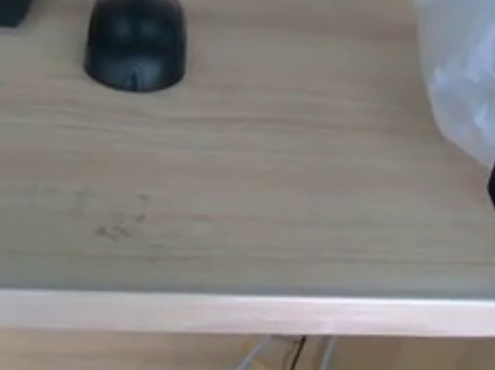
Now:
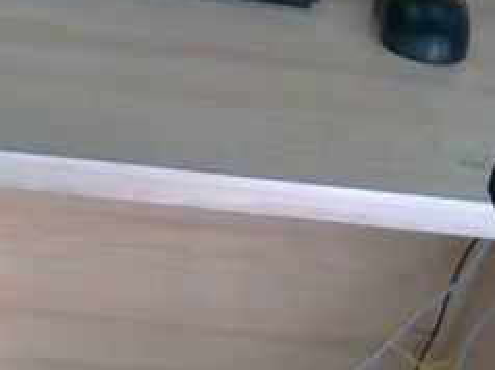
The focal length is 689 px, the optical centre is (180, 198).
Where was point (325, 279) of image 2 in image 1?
hidden
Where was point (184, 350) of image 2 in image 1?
out of view
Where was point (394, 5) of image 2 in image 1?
[98, 22]
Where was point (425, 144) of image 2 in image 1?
[69, 206]
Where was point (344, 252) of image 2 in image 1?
hidden
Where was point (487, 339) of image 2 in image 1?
[347, 348]
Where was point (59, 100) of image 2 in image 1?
out of view
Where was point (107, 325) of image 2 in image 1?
out of view
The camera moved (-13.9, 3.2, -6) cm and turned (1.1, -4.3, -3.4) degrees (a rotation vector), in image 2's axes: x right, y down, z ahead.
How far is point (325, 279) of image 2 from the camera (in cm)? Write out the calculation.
Same point in image 1: hidden, so can't triangulate
Estimated depth: about 93.1 cm
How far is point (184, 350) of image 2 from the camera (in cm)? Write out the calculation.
Same point in image 1: out of view, so can't triangulate
Estimated depth: about 102.9 cm
